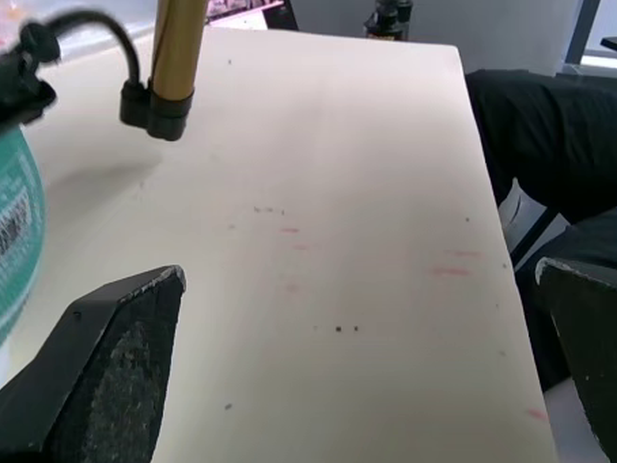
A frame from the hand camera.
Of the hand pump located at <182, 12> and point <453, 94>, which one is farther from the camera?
point <453, 94>
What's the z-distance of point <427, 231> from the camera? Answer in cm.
34.0 centimeters
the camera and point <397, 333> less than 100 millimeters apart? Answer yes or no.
no
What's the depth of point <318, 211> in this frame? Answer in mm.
350 millimeters
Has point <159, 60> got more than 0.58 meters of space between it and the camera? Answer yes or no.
no
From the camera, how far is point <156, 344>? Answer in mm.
88 millimeters
